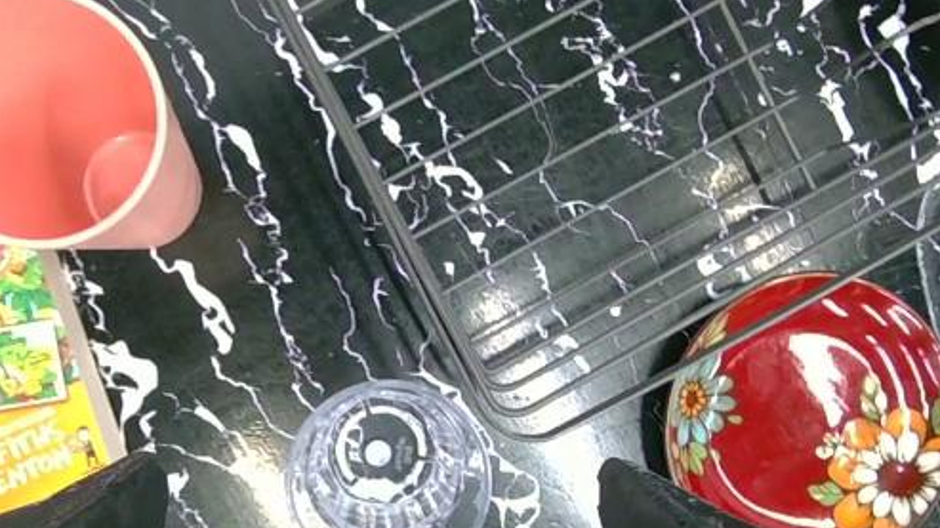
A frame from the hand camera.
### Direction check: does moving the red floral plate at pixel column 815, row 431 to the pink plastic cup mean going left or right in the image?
left

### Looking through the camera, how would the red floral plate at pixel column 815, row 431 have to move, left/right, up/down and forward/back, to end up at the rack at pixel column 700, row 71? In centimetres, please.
left by 6.4 cm, up by 19.0 cm, back by 0.8 cm

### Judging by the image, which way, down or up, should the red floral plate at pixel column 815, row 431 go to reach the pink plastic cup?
up

